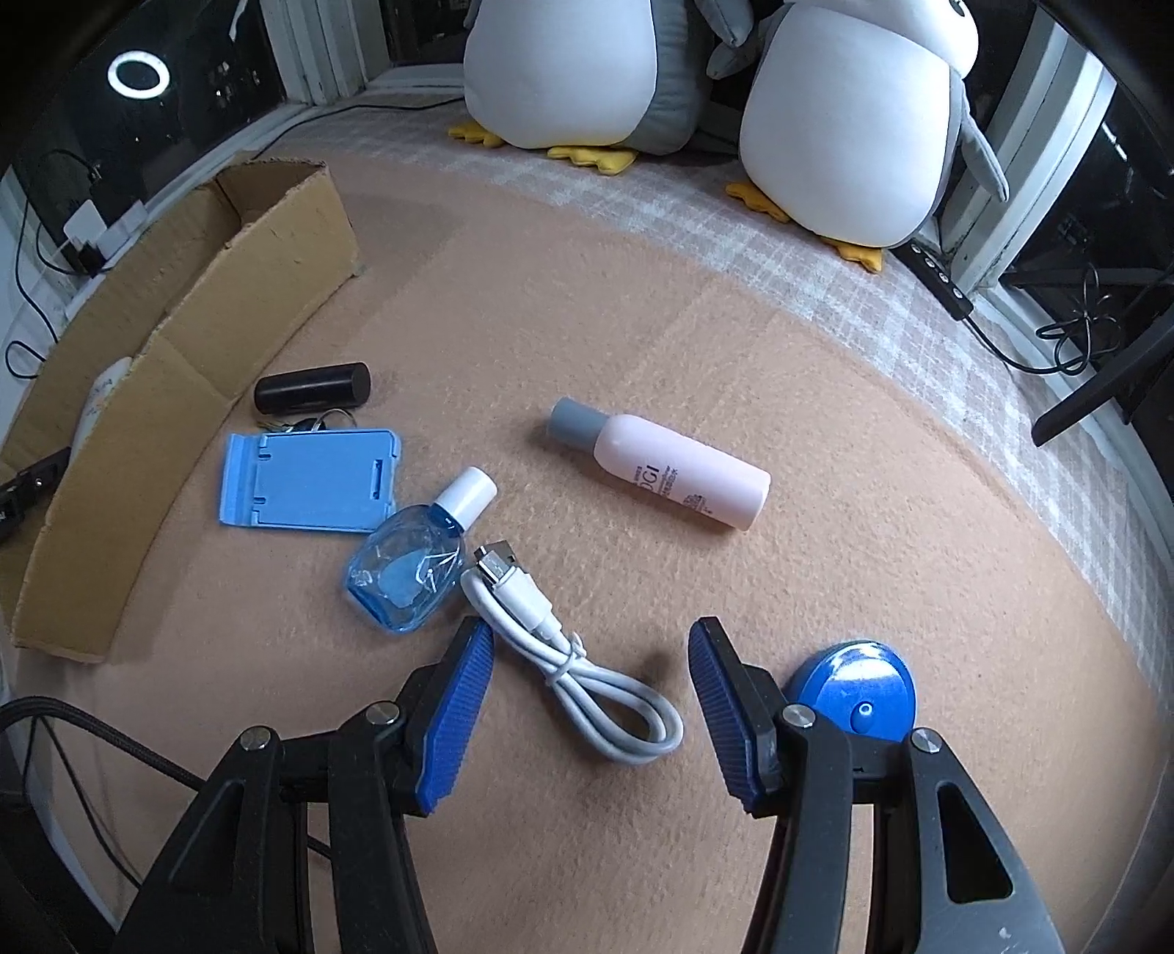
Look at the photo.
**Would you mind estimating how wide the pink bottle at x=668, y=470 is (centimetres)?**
Roughly 2.0 centimetres

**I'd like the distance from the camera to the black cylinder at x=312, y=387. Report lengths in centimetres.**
Roughly 14.7 centimetres

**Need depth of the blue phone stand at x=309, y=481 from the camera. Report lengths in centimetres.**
Roughly 13.9 centimetres

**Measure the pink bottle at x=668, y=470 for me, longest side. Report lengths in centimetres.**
Roughly 7.2 centimetres

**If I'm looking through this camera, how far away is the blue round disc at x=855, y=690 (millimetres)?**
Roughly 113 millimetres

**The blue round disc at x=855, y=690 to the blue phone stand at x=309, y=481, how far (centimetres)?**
Roughly 19.3 centimetres

